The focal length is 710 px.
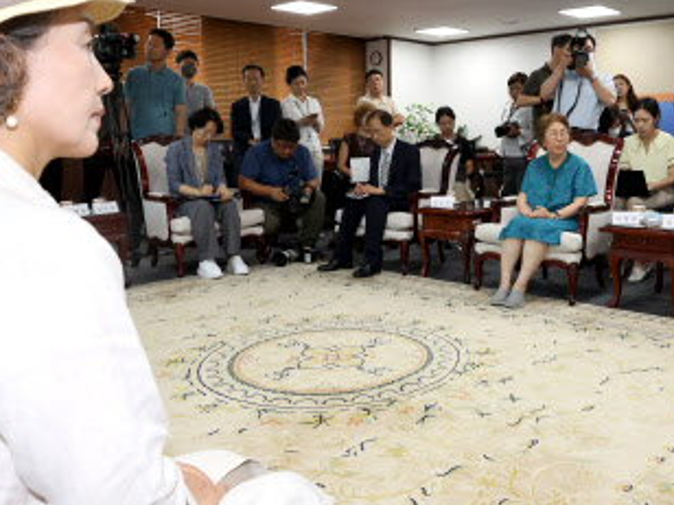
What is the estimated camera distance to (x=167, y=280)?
5762 mm

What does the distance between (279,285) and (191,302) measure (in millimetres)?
693

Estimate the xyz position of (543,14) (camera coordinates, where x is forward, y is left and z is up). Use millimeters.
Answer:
(10071, -3035, 3505)

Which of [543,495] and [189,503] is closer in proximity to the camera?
[189,503]

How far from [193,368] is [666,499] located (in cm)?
231

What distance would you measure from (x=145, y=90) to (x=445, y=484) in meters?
6.01

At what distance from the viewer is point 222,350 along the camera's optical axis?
385 cm

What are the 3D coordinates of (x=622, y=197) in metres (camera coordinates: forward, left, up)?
(4.90, -2.09, 0.41)

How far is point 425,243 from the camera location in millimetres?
5340

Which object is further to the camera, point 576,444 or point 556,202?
point 556,202

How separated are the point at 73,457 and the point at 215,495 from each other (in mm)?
353

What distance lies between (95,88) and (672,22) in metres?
10.6

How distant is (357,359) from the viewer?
354 cm

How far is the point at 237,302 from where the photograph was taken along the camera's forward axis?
491 cm

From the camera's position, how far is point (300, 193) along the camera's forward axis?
6.32m

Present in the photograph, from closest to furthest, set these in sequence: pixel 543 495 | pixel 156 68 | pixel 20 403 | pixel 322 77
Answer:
1. pixel 20 403
2. pixel 543 495
3. pixel 156 68
4. pixel 322 77

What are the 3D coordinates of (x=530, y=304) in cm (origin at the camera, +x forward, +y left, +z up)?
(439, -125, -34)

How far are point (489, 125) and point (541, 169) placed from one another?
9027 millimetres

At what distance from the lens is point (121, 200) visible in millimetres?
7104

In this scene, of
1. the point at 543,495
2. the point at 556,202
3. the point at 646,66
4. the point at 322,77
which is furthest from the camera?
the point at 322,77

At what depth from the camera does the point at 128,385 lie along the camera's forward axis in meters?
0.82

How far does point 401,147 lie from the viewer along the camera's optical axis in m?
5.70
